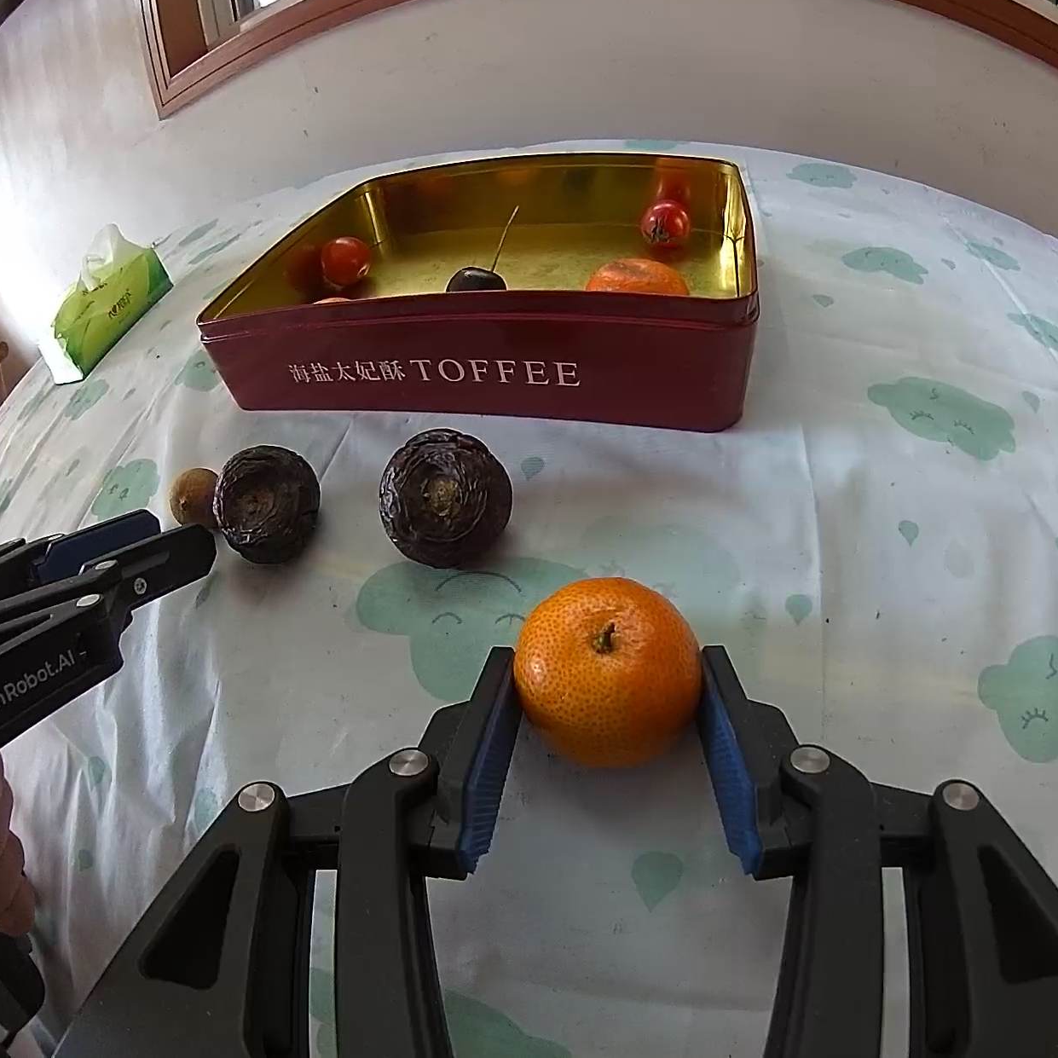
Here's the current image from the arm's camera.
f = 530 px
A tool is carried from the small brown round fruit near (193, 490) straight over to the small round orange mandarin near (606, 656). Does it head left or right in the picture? right
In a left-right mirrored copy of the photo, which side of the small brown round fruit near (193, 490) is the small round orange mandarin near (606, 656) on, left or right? left
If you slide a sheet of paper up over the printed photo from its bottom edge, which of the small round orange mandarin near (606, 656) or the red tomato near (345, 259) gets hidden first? the small round orange mandarin
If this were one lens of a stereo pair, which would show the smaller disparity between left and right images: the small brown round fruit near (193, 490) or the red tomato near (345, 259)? the red tomato
